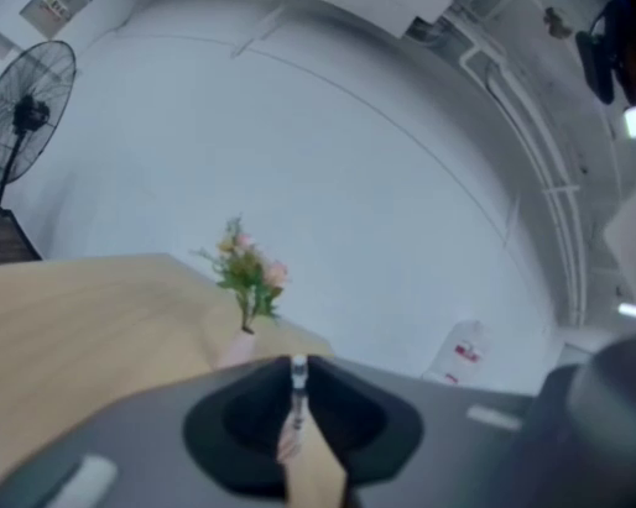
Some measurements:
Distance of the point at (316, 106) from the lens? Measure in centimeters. From the lens, the point at (316, 106) is about 95.6 centimeters away.
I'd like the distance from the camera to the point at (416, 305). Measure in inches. The distance from the camera to the point at (416, 305) is 45.2 inches.
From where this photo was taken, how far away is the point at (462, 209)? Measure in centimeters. Relative to the camera, the point at (462, 209) sits at a depth of 124.8 centimeters.
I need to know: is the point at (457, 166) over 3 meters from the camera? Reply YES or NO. NO
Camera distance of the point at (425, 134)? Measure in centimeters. Along the camera's viewing axis, the point at (425, 134) is 115.8 centimeters out.
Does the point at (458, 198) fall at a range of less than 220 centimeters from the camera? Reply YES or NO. YES
